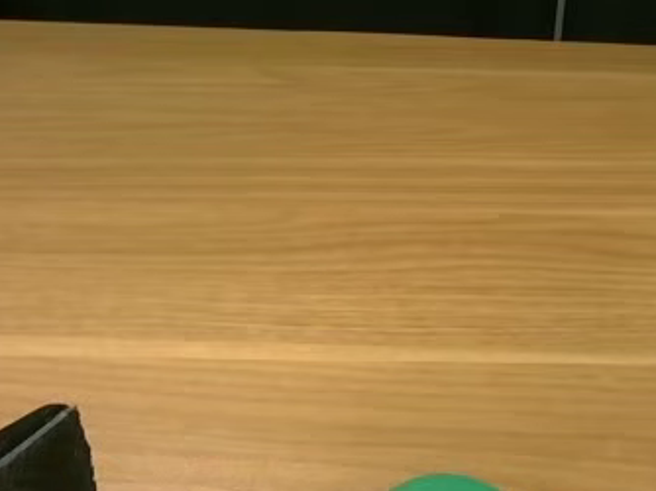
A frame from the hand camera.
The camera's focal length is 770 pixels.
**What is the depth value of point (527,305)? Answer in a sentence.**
Relative to the camera, point (527,305) sits at a depth of 33.4 cm.

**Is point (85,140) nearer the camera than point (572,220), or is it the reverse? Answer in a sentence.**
When point (85,140) and point (572,220) are compared by distance to the camera, the closer is point (572,220).

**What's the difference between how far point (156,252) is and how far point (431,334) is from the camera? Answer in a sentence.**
Measured from the camera, point (156,252) sits behind point (431,334) by 5.3 cm.

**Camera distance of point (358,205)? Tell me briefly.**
Point (358,205) lies at roughly 40.2 cm from the camera.

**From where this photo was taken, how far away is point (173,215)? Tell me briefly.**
Point (173,215) lies at roughly 40.0 cm from the camera.

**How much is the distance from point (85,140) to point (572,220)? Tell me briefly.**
The 3D distance between point (85,140) and point (572,220) comes to 28.0 cm.

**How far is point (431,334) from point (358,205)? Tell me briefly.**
Straight-line distance, point (431,334) to point (358,205): 10.2 cm.

